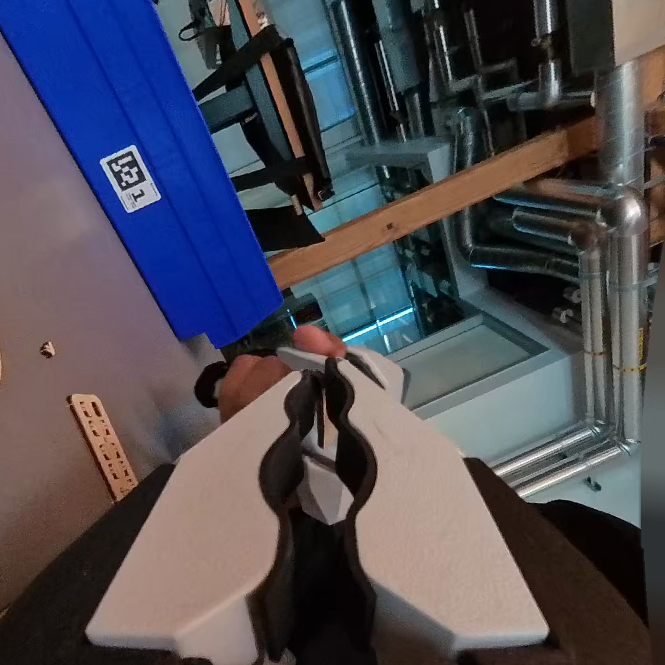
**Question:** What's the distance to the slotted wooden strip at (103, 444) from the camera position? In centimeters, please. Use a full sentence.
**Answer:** The slotted wooden strip at (103, 444) lies at roughly 20.4 cm from the camera.

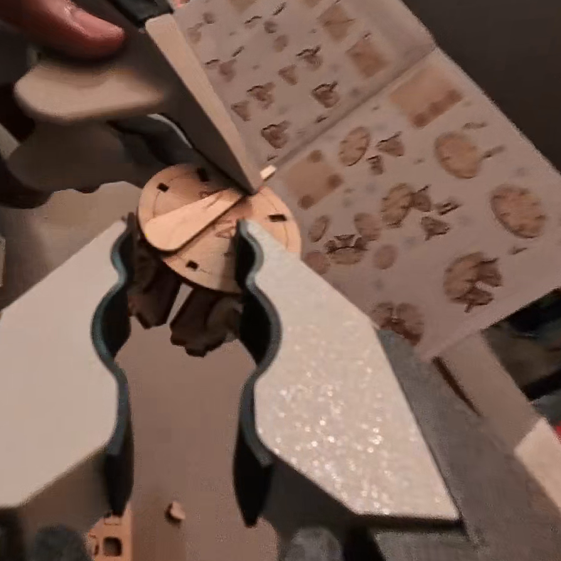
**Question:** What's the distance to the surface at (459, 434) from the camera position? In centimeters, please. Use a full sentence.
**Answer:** The surface at (459, 434) lies at roughly 8.0 cm from the camera.

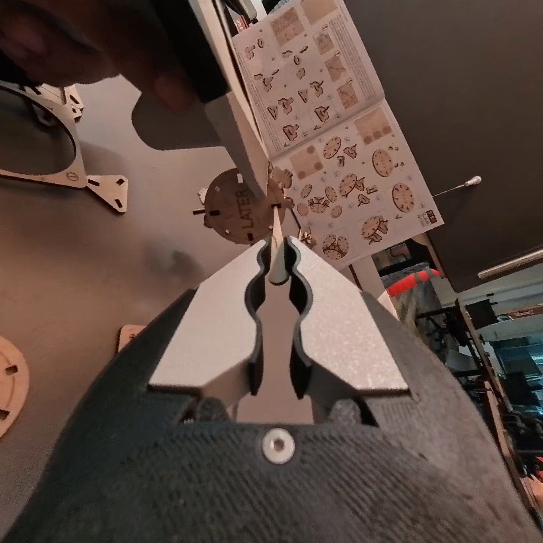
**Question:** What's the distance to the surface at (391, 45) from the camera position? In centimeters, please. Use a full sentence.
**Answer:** The surface at (391, 45) lies at roughly 34.8 cm from the camera.

